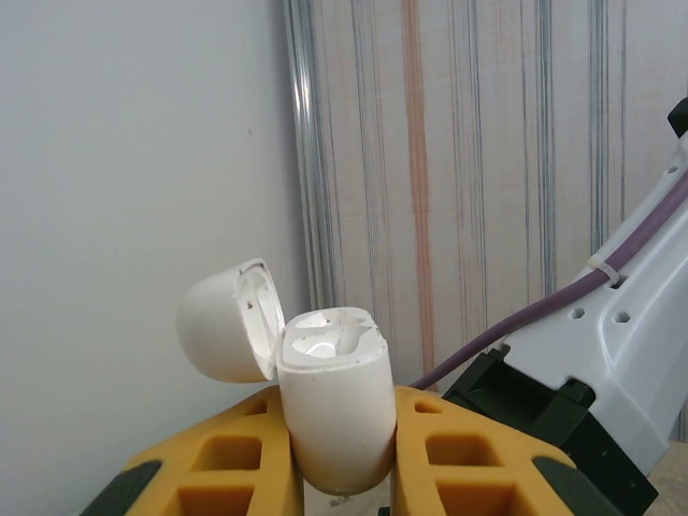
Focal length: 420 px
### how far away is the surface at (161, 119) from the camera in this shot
Roughly 706 mm.

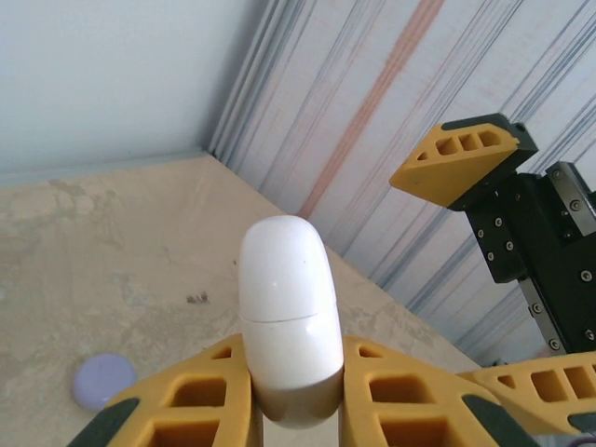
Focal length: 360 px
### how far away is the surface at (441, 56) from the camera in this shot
Roughly 611 mm.

